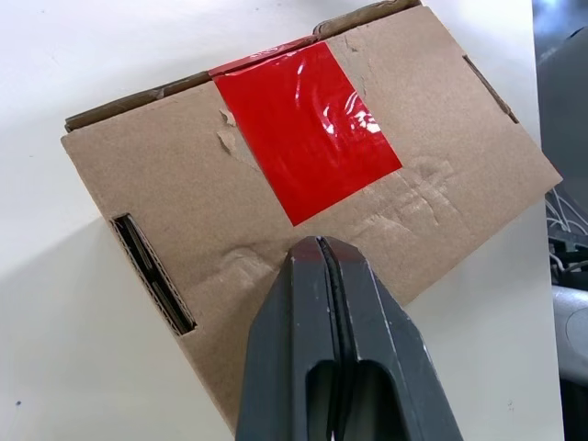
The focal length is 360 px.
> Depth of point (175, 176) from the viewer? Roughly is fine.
approximately 94 millimeters
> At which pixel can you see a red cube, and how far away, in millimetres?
This image doesn't seem to have a red cube in it.
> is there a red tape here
yes
